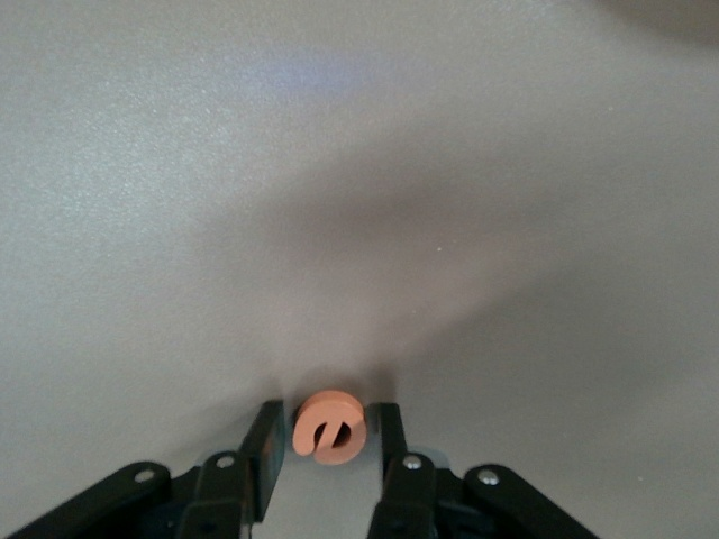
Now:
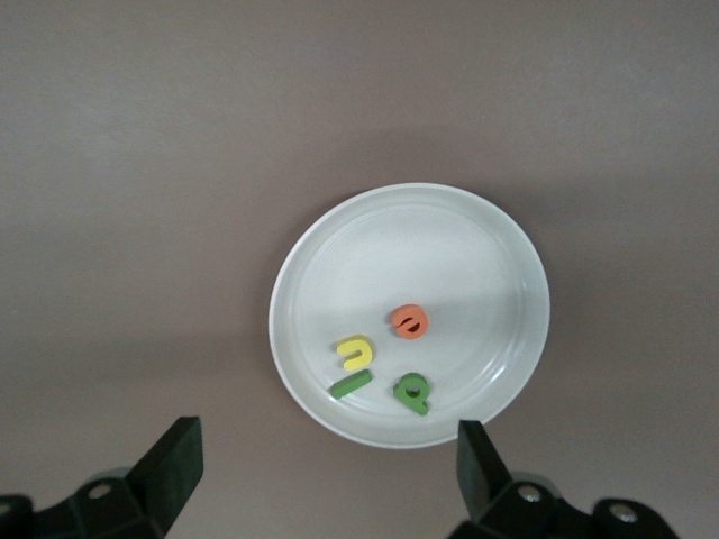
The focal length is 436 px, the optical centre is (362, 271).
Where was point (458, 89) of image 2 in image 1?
out of view
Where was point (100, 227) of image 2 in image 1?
out of view
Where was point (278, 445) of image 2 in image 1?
[597, 142]
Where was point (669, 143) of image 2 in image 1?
out of view
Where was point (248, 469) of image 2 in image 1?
[545, 233]
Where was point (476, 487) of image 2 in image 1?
on the gripper
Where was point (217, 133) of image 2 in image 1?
out of view
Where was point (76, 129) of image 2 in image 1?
out of view
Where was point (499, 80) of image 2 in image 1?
out of view
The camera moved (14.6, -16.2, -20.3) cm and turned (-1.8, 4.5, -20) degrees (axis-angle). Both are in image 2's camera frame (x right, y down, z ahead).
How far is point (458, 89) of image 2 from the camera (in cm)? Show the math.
Same point in image 1: out of view, so can't triangulate
Depth by eye ~ 29.1 cm
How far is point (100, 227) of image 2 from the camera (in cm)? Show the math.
Same point in image 1: out of view, so can't triangulate
Depth by eye ~ 30.2 cm
